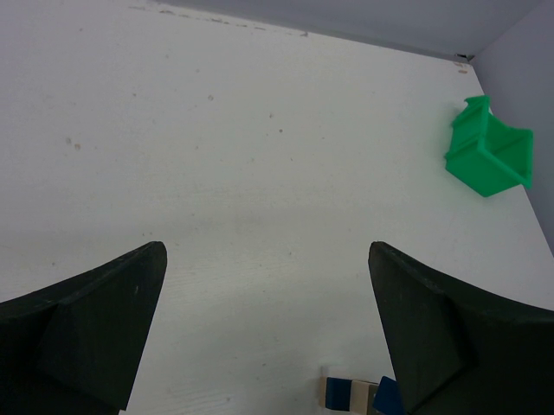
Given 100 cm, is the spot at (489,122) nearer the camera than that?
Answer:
yes
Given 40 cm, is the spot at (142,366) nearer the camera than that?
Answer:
yes
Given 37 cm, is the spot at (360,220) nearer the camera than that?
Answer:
no
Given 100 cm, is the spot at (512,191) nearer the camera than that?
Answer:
yes
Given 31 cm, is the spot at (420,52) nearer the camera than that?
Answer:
no
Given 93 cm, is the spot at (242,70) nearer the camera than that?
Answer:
yes
